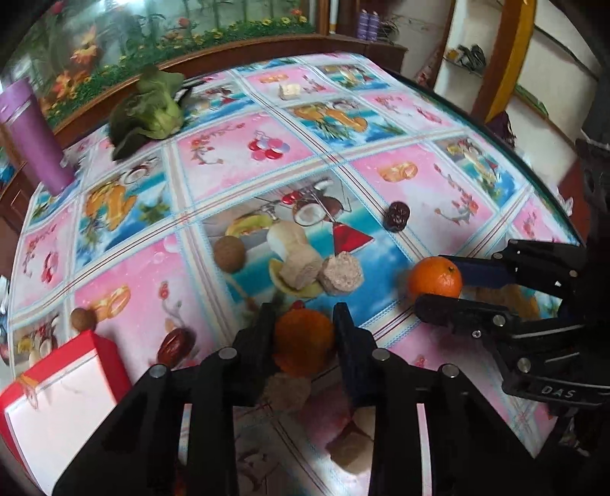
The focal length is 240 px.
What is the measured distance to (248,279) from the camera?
15.1 centimetres

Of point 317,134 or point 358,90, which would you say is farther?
point 358,90

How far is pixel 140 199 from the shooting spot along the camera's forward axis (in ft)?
0.616

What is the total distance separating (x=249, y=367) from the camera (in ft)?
0.241

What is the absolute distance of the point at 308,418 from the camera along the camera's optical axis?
0.107 meters

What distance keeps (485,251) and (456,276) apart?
104 millimetres

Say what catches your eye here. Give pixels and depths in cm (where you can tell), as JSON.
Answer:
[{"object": "orange", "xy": [303, 345], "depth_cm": 9.5}, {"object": "table", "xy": [343, 126], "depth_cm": 25.3}, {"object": "red box", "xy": [65, 385]}]

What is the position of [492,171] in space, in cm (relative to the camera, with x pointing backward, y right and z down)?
(-23.9, 27.3, -11.5)

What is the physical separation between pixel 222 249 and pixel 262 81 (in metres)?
0.348

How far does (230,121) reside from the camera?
10.09 inches

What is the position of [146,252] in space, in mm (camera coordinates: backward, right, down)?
(-158, -125, 0)

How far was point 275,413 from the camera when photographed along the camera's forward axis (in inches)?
4.26

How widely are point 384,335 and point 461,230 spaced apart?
12.6 centimetres

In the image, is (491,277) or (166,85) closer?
(491,277)

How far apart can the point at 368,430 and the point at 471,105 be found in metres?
1.560

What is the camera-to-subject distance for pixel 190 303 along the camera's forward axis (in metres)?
0.140

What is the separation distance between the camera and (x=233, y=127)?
24.8cm

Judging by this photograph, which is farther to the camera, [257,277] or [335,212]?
[335,212]
